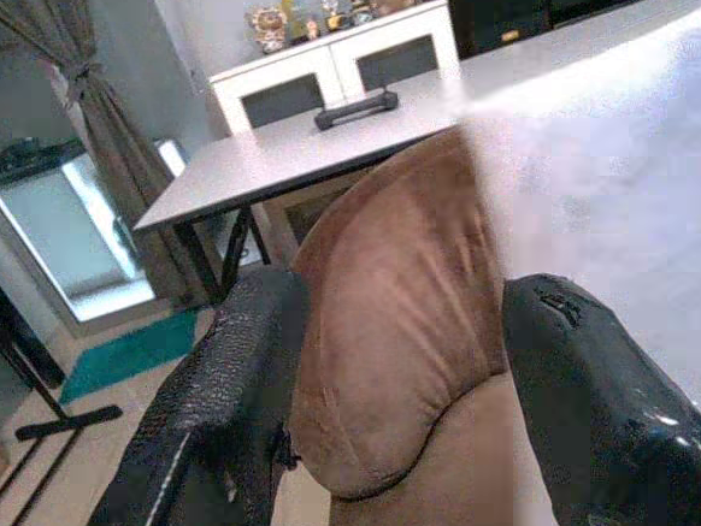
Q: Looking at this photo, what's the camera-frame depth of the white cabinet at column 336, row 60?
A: 136.3 centimeters
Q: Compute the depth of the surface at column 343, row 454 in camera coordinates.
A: 59.8 centimeters
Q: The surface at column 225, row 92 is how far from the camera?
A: 136.5 centimeters
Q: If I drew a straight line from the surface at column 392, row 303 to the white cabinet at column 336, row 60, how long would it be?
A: 93.8 centimeters
